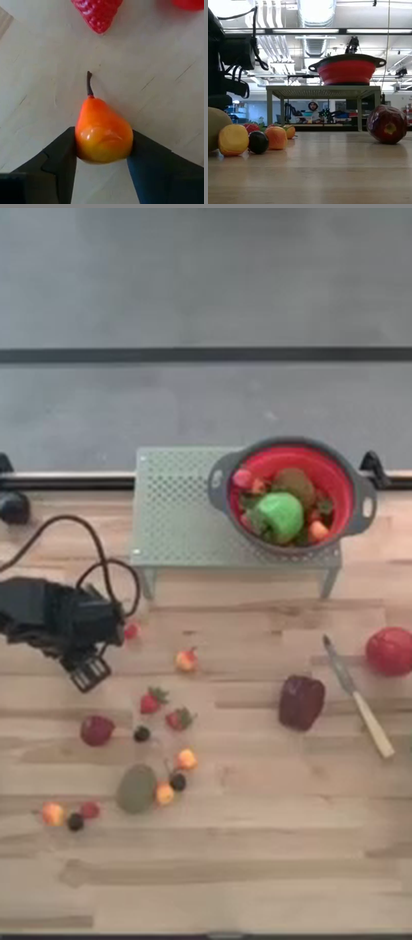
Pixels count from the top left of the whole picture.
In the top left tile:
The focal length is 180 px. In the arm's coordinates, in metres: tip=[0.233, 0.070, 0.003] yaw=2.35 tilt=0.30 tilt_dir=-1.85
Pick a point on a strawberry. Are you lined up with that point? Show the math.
Strawberry: at (97, 13)
Where the gripper would land: (101, 135)
Gap right in the image ≈ -0.001 m
Gap up in the image ≈ 0.063 m
Image right, in the arm's axes = (cos(yaw), sin(yaw)) = (cos(2.35), sin(2.35)) = (-0.703, 0.711)
Image up, in the arm's axes = (-sin(yaw), cos(yaw)) = (-0.711, -0.703)
Move = gap right × image right + gap up × image up = -0.001 × (-0.703, 0.711) + 0.063 × (-0.711, -0.703) = (-0.044, -0.045) m
Target = tip + move = (0.233, 0.070) + (-0.044, -0.045) = (0.189, 0.025) m
Distance to move = √((-0.044)² + (-0.045)²) = 0.063 m
Lined up (within 0.02 m)? 0.063 ≥ 0.02, so no
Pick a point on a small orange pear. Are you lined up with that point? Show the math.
Small orange pear: at (101, 127)
Where the gripper would land: (101, 135)
Gap right in the image ≈ 0.001 m
Gap up in the image ≈ 0.010 m
Image right, in the arm's axes = (cos(yaw), sin(yaw)) = (cos(2.35), sin(2.35)) = (-0.703, 0.711)
Image up, in the arm's axes = (-sin(yaw), cos(yaw)) = (-0.711, -0.703)
Move = gap right × image right + gap up × image up = 0.001 × (-0.703, 0.711) + 0.010 × (-0.711, -0.703) = (-0.008, -0.006) m
Target = tip + move = (0.233, 0.070) + (-0.008, -0.006) = (0.225, 0.064) m
Distance to move = √((-0.008)² + (-0.006)²) = 0.010 m
Lined up (within 0.02 m)? 0.010 < 0.02, so yes
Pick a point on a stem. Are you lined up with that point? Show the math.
Stem: at (88, 84)
Where the gripper would land: (101, 135)
Gap right in the image ≈ -0.008 m
Gap up in the image ≈ 0.030 m
Image right, in the arm's axes = (cos(yaw), sin(yaw)) = (cos(2.35), sin(2.35)) = (-0.703, 0.711)
Image up, in the arm's axes = (-sin(yaw), cos(yaw)) = (-0.711, -0.703)
Move = gap right × image right + gap up × image up = -0.008 × (-0.703, 0.711) + 0.030 × (-0.711, -0.703) = (-0.016, -0.027) m
Target = tip + move = (0.233, 0.070) + (-0.016, -0.027) = (0.217, 0.043) m
Distance to move = √((-0.016)² + (-0.027)²) = 0.031 m
Lined up (within 0.02 m)? 0.031 ≥ 0.02, so no
